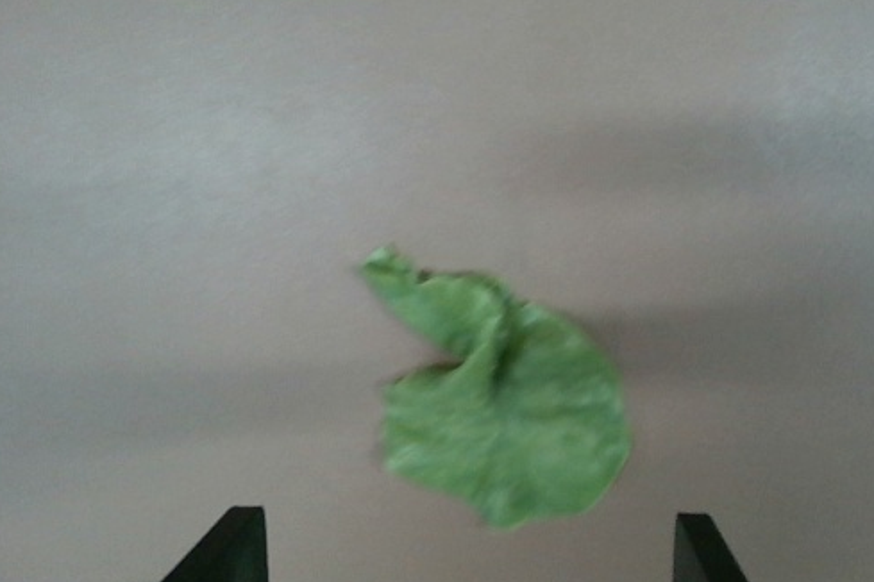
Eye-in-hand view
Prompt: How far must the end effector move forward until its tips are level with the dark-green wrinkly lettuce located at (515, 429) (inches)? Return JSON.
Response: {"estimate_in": 6.3}

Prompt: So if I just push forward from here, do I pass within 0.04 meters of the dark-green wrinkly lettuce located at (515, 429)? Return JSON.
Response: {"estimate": true}

